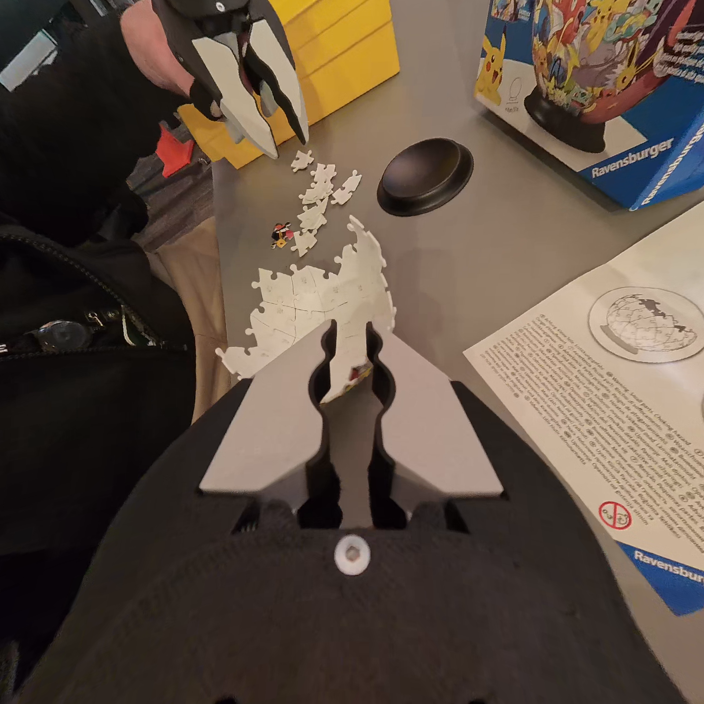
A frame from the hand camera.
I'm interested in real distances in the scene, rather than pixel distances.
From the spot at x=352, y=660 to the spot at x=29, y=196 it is 0.498 m.
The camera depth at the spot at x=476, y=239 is 0.234 m.
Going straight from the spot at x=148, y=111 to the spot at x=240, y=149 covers 0.131 m.
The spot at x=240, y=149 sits 0.424 m from the camera.
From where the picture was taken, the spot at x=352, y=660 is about 0.039 m away.
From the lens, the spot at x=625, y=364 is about 0.162 m away.
